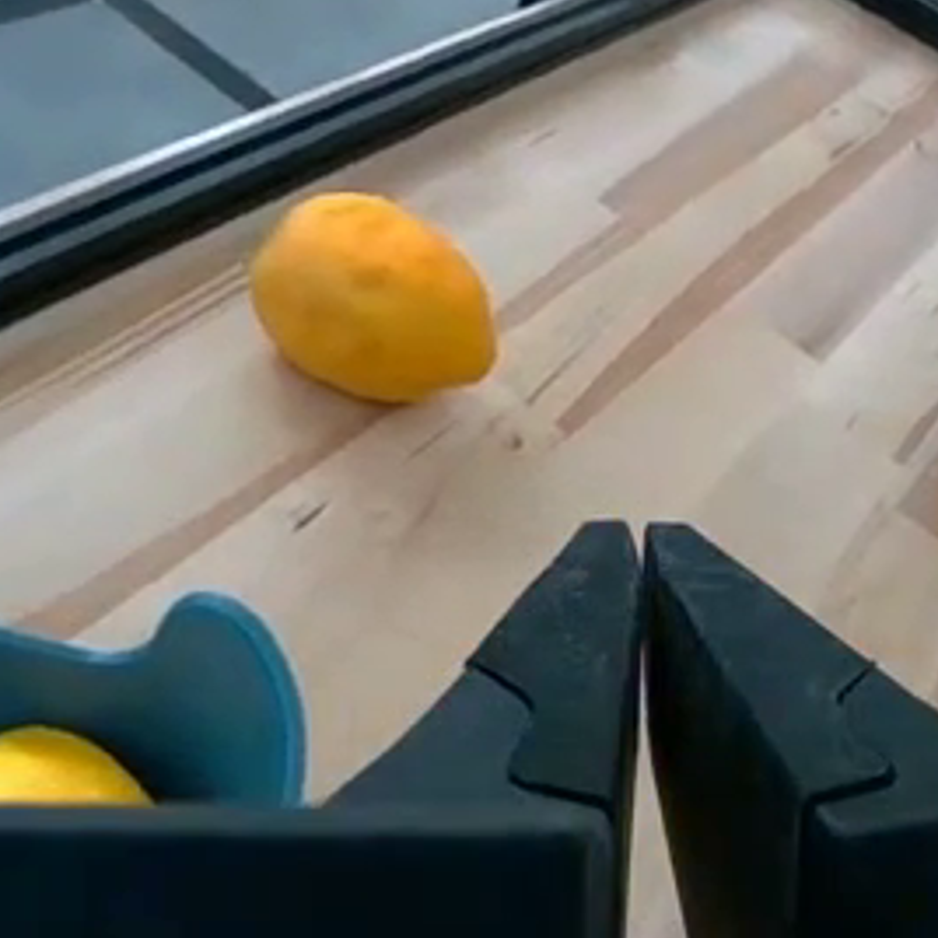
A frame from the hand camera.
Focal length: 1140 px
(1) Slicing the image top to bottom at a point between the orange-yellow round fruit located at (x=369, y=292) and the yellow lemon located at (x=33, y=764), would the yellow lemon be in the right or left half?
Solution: left
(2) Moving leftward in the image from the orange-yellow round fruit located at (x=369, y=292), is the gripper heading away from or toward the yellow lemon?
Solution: toward
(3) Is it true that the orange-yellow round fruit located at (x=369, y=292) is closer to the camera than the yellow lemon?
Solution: no
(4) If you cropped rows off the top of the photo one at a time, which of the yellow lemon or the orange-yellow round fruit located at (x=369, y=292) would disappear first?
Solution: the orange-yellow round fruit
